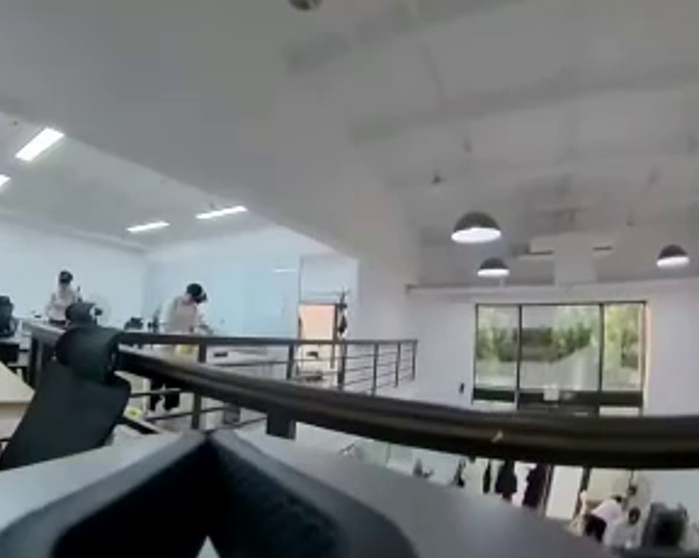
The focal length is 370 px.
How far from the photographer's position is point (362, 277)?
5.638 m

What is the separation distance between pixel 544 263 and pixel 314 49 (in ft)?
17.589

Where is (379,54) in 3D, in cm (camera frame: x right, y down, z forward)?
(39.9, -207.4, 322.2)

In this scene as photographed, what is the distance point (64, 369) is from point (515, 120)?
4.801 metres

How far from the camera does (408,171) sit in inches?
208.10

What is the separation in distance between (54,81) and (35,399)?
65.32 inches

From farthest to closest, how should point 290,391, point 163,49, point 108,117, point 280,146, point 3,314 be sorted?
point 3,314, point 280,146, point 163,49, point 108,117, point 290,391

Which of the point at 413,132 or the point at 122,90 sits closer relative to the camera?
the point at 122,90

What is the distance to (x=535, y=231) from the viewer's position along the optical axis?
6.177 metres

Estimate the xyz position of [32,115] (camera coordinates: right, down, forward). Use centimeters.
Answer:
(-159.5, -88.6, 130.6)

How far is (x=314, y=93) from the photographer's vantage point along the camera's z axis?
3.695m

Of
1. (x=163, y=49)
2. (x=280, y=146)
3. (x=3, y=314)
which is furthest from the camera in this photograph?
(x=3, y=314)

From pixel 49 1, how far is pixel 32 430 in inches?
86.80

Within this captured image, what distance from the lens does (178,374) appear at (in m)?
0.897

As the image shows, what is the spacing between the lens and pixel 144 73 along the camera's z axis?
189.5cm

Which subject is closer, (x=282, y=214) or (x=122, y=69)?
(x=122, y=69)

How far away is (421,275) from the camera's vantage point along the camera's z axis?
7.287m

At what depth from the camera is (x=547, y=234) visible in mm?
6110

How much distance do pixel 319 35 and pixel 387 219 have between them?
323.4 centimetres

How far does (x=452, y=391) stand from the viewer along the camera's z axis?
7.236 meters

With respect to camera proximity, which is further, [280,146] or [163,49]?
[280,146]

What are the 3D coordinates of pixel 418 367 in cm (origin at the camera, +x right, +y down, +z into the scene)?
(136.2, 168.7, 734.0)

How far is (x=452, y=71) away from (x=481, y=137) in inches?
46.90
